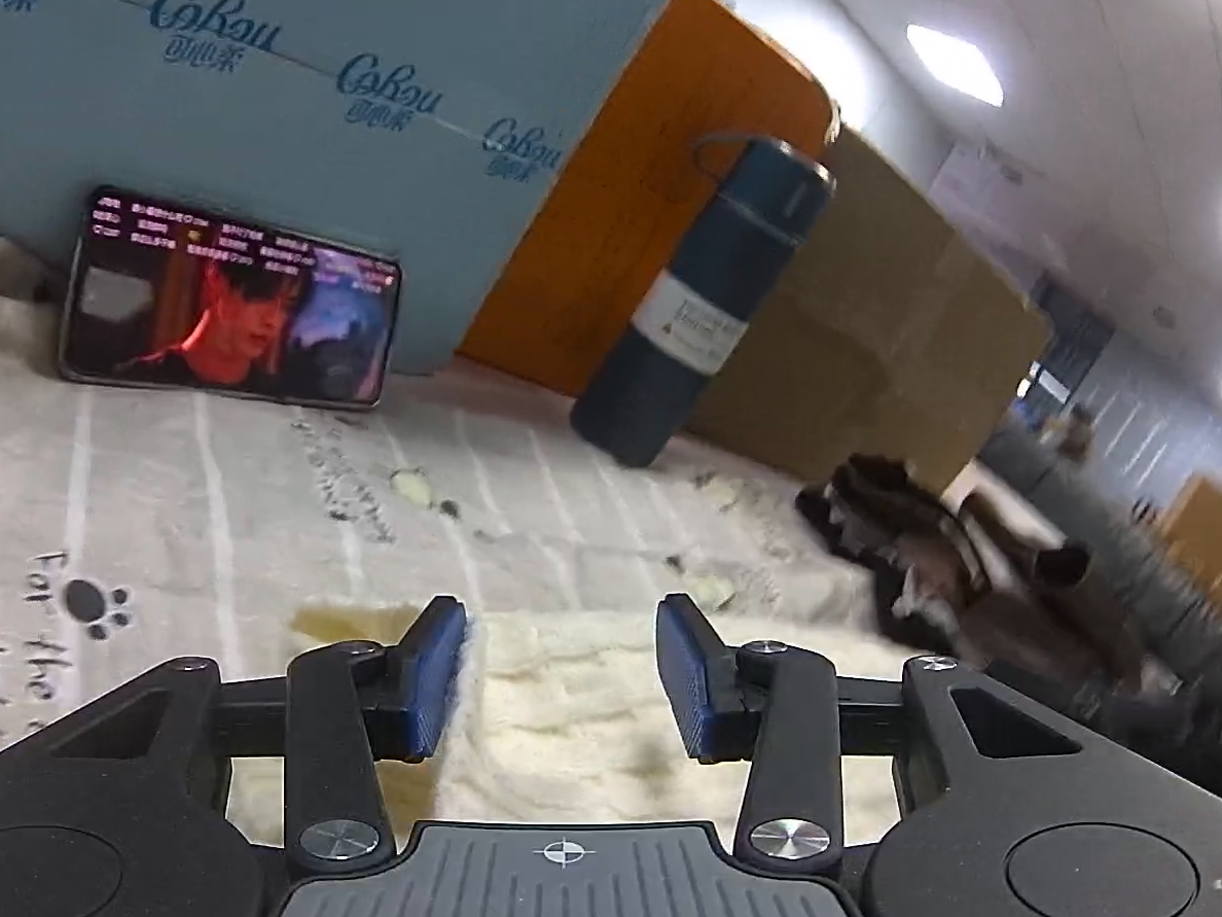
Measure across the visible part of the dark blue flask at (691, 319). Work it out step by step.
Physical size ≈ 21.9 cm
Opposite edges: (613, 456), (791, 146)
Apparent size = √((791 - 613)² + (456 - 146)²) = 357 px
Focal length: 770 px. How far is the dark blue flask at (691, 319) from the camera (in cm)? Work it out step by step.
Distance = focal length · physical size / apparent size = 770 · 21.9 / 357 = 47.2 cm
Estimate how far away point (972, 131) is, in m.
4.820
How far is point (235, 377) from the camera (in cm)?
30.0
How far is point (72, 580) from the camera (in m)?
0.170
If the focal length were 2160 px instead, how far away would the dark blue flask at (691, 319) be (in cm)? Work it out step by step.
Distance = focal length · physical size / apparent size = 2160 · 21.9 / 357 = 132.5 cm
